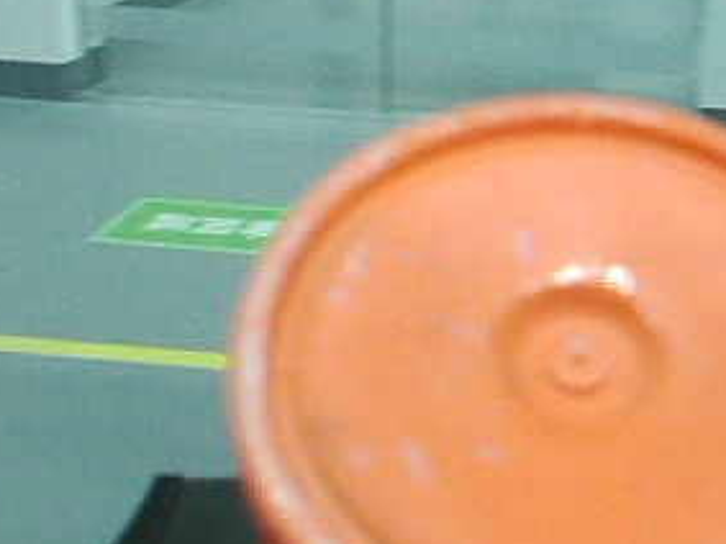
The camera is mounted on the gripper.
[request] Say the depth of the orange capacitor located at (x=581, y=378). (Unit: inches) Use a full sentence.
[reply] Along the camera's viewing axis, the orange capacitor located at (x=581, y=378) is 3.4 in out.
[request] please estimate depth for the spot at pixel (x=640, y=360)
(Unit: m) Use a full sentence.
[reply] The spot at pixel (x=640, y=360) sits 0.087 m from the camera.
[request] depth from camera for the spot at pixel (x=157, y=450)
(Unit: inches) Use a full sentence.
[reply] From the lens, the spot at pixel (x=157, y=450) is about 80.0 in away.
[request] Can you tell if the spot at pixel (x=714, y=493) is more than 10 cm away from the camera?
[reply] no
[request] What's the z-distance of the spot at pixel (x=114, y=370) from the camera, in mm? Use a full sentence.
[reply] The camera sees the spot at pixel (x=114, y=370) at a depth of 2245 mm.
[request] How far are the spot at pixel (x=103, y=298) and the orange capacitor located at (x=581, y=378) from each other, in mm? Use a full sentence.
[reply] As the crow flies, the spot at pixel (x=103, y=298) to the orange capacitor located at (x=581, y=378) is 2441 mm.
